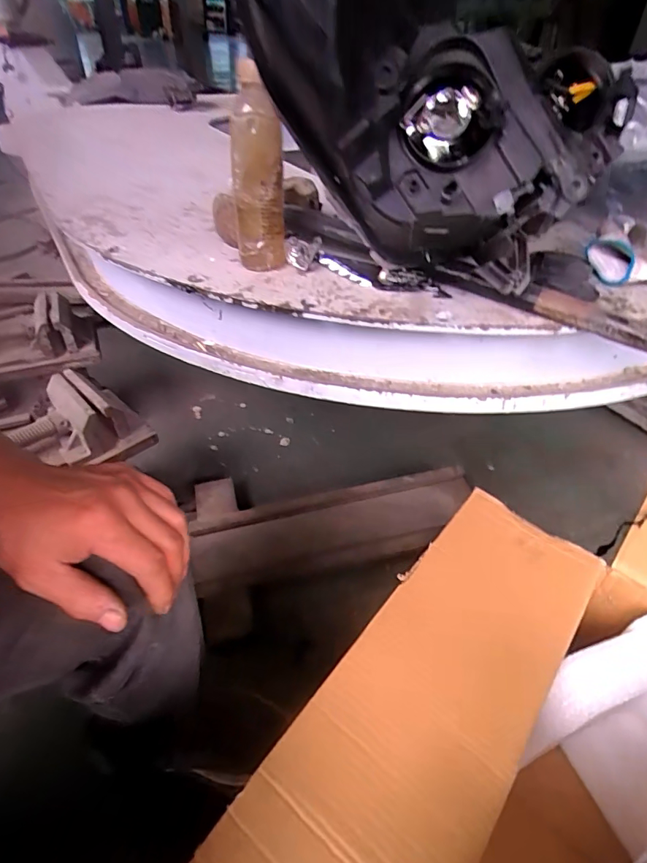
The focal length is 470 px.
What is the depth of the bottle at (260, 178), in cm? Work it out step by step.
Edge pixels: (253, 61), (259, 271)
True span ≈ 23.4 cm
Span in pixels = sqrt((259 - 253)^2 + (271 - 61)^2) = 210 px
Depth = focal length * true span / span in pixels = 470 * 23.4 / 210 = 52.4 cm
